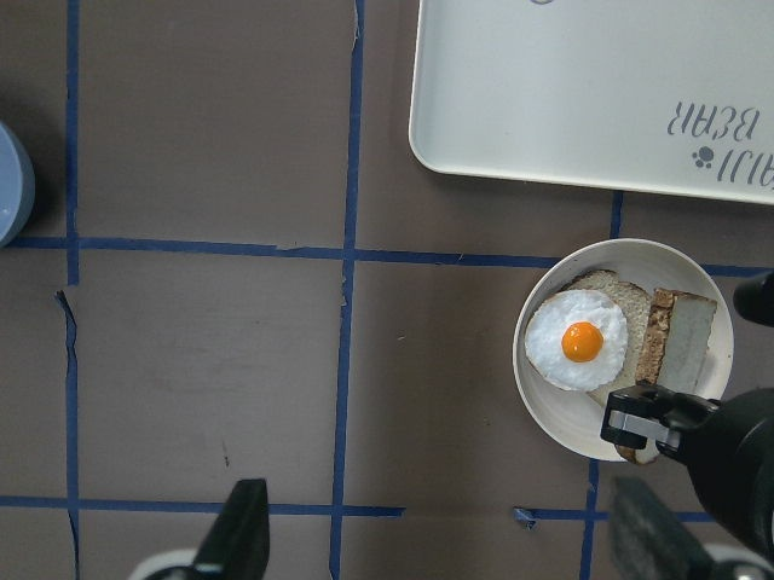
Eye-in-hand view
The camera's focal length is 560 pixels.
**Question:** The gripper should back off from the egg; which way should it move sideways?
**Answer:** left

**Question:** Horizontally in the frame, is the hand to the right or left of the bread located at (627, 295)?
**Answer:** left

